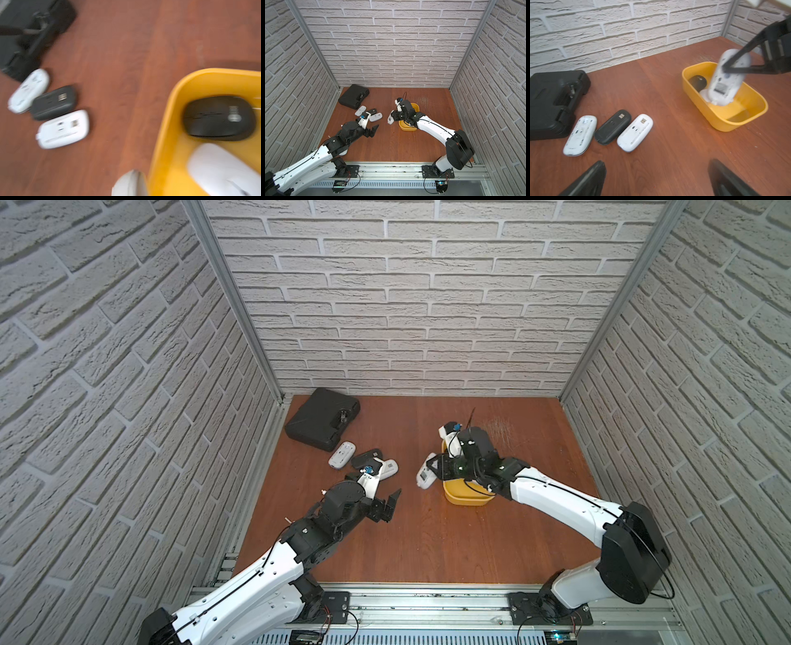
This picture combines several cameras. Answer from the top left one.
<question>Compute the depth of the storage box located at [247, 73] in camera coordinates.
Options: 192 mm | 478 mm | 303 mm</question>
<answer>192 mm</answer>
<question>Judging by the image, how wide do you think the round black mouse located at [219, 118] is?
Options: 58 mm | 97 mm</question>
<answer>58 mm</answer>
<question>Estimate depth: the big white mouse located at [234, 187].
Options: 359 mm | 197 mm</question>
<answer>197 mm</answer>
